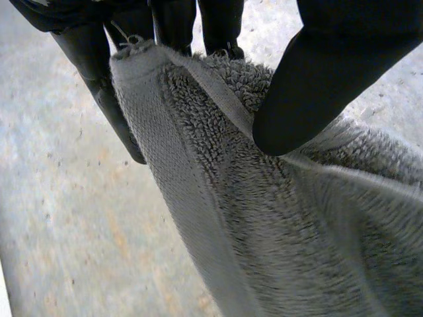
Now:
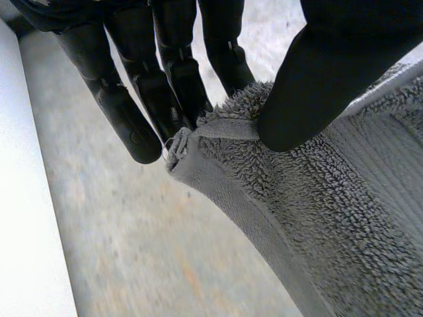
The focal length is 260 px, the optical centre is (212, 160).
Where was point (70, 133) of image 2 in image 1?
[2, 87]
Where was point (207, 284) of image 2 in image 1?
[134, 246]
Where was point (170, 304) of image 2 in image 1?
[98, 263]
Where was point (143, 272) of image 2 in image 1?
[74, 233]
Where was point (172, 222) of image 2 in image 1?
[107, 187]
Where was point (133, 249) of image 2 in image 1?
[66, 212]
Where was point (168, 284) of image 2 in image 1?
[98, 245]
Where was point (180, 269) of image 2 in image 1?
[111, 232]
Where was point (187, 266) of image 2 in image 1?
[117, 229]
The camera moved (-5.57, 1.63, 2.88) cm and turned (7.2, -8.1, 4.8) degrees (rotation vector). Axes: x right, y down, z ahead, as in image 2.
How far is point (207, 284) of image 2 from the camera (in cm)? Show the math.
In image 1: (134, 246)
Lens distortion: small
With the camera's turn undone = (134, 246) rotated by (-7.2, 8.1, -4.8) degrees = (179, 286)
Parallax in x = 179 − 207 = -28 px
Pixels from centre = 179 − 212 = -33 px
Depth = (focal length × move right − pixels from centre × move ahead) / parallax = (260 × (-5.57) − (-33) × 2.88) / (-28) = (-1448.2 − (-95.04)) / (-28) = -1353.16 / (-28) = 48.3 cm
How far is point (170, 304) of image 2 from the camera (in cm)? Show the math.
In image 1: (98, 263)
Lens distortion: small
With the camera's turn undone = (98, 263) rotated by (-7.2, 8.1, -4.8) degrees = (144, 305)
Parallax in x = 144 − 170 = -26 px
Pixels from centre = 144 − 212 = -68 px
Depth = (focal length × move right − pixels from centre × move ahead) / parallax = (260 × (-5.57) − (-68) × 2.88) / (-26) = (-1448.2 − (-195.84)) / (-26) = -1252.36 / (-26) = 48.2 cm
